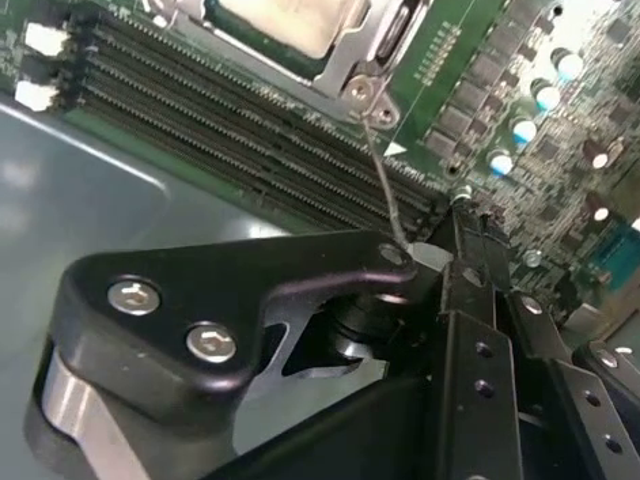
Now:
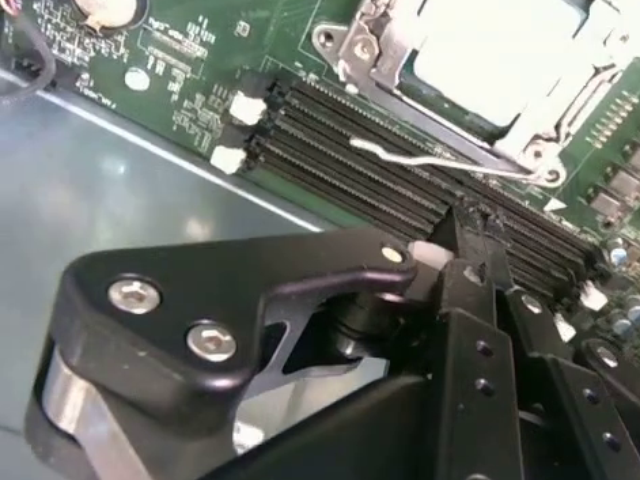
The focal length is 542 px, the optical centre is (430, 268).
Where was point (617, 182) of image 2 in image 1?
[449, 120]
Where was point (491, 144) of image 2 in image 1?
[311, 81]
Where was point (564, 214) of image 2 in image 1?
[405, 159]
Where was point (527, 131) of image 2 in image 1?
[345, 65]
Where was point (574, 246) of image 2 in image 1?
[420, 195]
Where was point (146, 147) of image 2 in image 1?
out of view
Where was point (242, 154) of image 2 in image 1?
[52, 91]
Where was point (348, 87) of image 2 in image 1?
[157, 20]
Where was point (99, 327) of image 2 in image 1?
on the gripper
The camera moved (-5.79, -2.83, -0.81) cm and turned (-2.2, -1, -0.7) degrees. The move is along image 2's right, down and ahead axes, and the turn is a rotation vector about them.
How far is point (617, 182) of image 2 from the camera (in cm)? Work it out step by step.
Same point in image 1: (449, 120)
Lens distortion: small
With the camera's turn undone = (449, 120) rotated by (2.2, 1, 0.7) degrees = (461, 98)
Shift in x = 461 − 617 = -156 px
Pixels from centre = 461 − 430 = 31 px
Depth = (focal length × move right − pixels from centre × move ahead) ÷ shift = (542 × (-5.79) − 31 × (-0.81)) ÷ (-156) = (-3138.18 − (-25.11)) ÷ (-156) = -3113.07 ÷ (-156) = 20.0 cm
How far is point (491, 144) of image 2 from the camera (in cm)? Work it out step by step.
Same point in image 1: (311, 81)
Lens distortion: small
With the camera's turn undone = (311, 81) rotated by (2.2, 1, 0.7) degrees = (322, 57)
Shift in x = 322 − 491 = -169 px
Pixels from centre = 322 − 430 = -108 px
Depth = (focal length × move right − pixels from centre × move ahead) ÷ shift = (542 × (-5.79) − (-108) × (-0.81)) ÷ (-169) = (-3138.18 − 87.48) ÷ (-169) = -3225.66 ÷ (-169) = 19.1 cm
